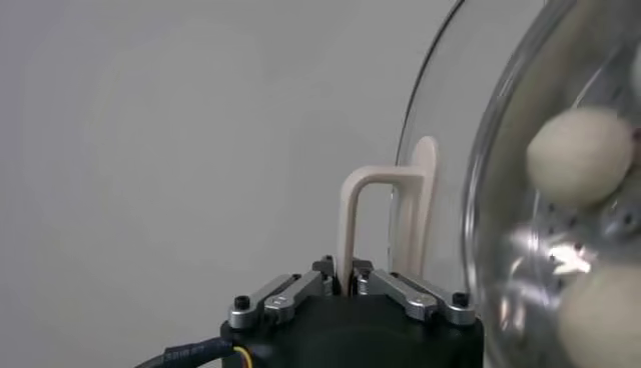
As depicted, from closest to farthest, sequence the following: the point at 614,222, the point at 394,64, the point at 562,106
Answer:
the point at 614,222
the point at 562,106
the point at 394,64

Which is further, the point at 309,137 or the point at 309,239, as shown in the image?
the point at 309,239

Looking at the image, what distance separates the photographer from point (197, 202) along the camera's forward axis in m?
0.591

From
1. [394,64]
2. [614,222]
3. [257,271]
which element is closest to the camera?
[614,222]

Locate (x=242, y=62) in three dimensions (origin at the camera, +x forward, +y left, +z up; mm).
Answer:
(515, 122, 198)

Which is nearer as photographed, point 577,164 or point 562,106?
point 577,164

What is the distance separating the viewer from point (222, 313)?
2.168ft

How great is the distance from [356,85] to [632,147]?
0.352 metres

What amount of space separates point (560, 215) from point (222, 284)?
55.8cm

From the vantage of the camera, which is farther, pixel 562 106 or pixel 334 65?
pixel 334 65

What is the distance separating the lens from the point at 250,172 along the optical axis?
568mm

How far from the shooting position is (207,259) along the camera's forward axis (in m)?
0.625

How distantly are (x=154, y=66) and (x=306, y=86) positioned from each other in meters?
0.247

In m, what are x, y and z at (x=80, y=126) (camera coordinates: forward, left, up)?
(0.560, 0.411, 0.108)

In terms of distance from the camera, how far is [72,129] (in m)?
0.563

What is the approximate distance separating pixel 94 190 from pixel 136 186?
81mm

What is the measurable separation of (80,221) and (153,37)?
0.368 m

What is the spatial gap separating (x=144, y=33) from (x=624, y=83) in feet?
1.953

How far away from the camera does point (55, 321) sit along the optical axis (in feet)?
2.253

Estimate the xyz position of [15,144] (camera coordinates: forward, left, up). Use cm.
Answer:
(57.6, 53.7, 7.9)

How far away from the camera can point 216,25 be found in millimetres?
502

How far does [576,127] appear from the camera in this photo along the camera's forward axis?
25.0 cm

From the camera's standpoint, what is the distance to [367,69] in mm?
507
